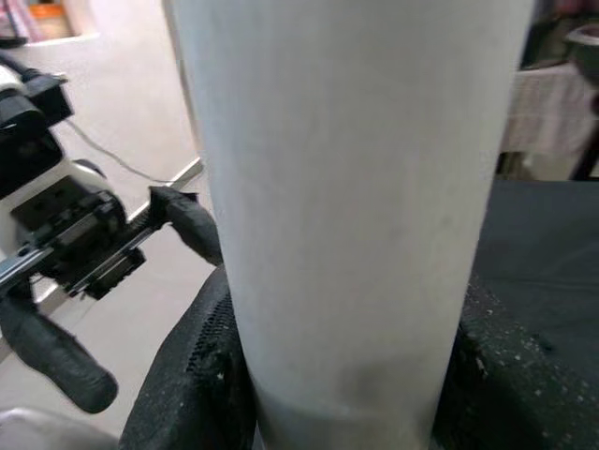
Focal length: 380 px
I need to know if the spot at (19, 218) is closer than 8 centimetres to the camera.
No

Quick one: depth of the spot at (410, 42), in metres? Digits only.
0.040

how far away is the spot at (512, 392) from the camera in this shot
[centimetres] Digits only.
5.4

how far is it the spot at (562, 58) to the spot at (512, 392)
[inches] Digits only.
42.2

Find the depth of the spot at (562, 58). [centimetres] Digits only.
86.7

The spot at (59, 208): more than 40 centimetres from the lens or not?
No

